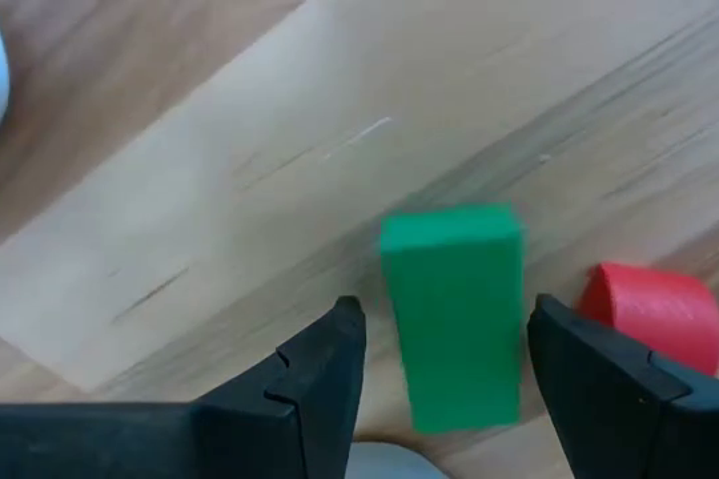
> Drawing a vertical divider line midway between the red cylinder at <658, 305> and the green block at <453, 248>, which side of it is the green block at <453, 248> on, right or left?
left
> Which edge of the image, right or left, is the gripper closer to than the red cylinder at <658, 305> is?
left
